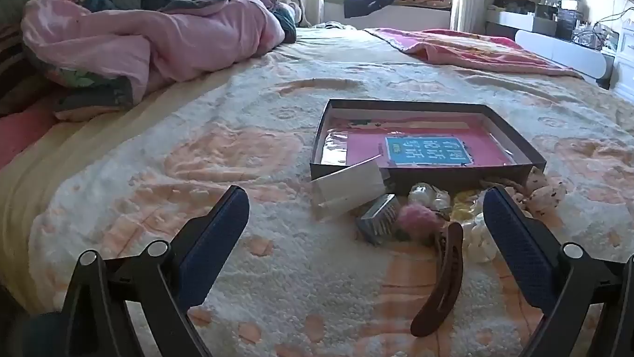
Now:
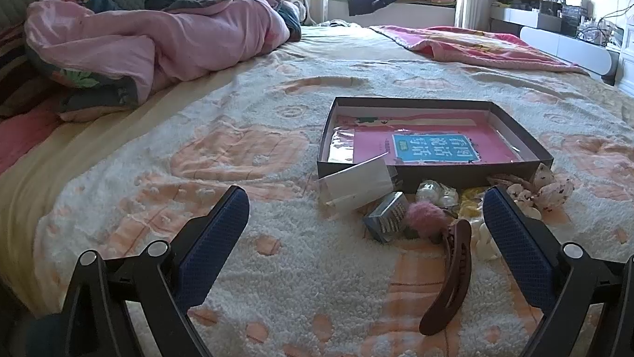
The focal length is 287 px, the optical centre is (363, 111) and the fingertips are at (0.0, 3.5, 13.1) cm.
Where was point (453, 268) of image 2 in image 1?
[445, 271]
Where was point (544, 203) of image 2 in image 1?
[537, 206]
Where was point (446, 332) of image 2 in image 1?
[437, 334]
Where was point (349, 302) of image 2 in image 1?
[341, 304]
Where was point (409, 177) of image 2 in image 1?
[401, 180]
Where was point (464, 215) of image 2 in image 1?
[456, 217]
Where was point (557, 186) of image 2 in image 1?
[550, 189]
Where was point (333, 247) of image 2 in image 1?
[326, 249]
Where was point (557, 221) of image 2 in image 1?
[549, 225]
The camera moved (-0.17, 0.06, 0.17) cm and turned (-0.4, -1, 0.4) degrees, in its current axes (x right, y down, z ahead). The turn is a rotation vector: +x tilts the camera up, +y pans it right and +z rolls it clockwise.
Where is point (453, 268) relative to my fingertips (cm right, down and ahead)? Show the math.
Match in image 1: (445, 271)
Lens distortion: too large to triangulate
Depth by eye ≈ 18.8 cm
Right of the camera ≈ 6.9 cm
Down from the camera ≈ 12.0 cm
Offset = (right, down, depth) - fingertips = (6.9, 12.0, 18.8) - (0.0, 3.5, 13.1) = (6.9, 8.5, 5.7) cm
Between the fingers? no
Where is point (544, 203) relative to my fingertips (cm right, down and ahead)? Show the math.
Match in image 1: (537, 206)
Lens distortion: too large to triangulate
Depth by eye ≈ 24.2 cm
Right of the camera ≈ 18.7 cm
Down from the camera ≈ 9.5 cm
Offset = (right, down, depth) - fingertips = (18.7, 9.5, 24.2) - (0.0, 3.5, 13.1) = (18.7, 6.0, 11.1) cm
Between the fingers? no
